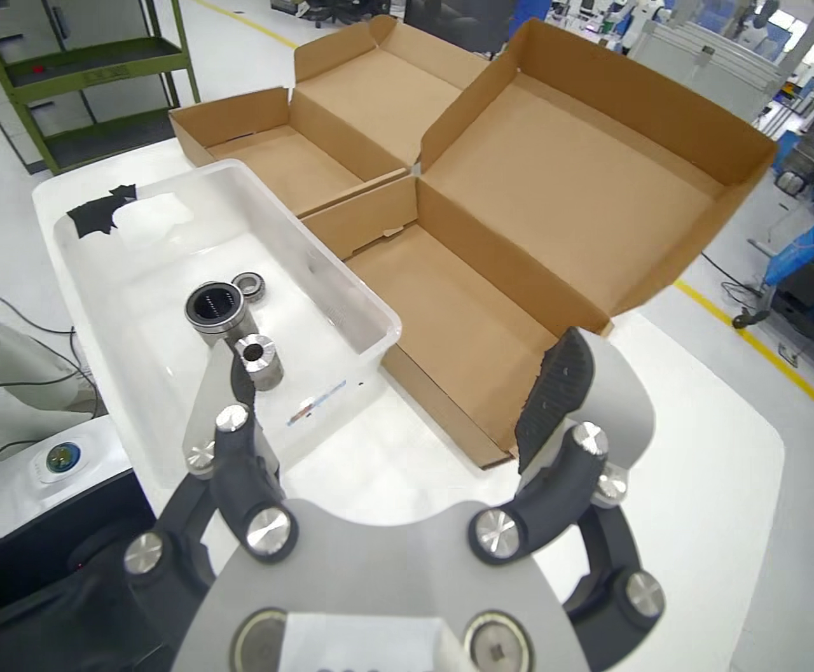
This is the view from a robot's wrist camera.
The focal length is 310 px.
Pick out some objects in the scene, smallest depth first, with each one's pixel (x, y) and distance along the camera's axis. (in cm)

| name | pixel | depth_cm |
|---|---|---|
| metal cylindrical part | [259, 355] | 28.5 |
| metal cylindrical part | [217, 310] | 29.2 |
| translucent plastic bin | [331, 334] | 35.0 |
| open cardboard box | [573, 181] | 35.6 |
| metal cylindrical part | [251, 285] | 36.6 |
| open cardboard box | [311, 159] | 52.2 |
| open cardboard box | [388, 79] | 53.0 |
| black office chair | [480, 26] | 260.8 |

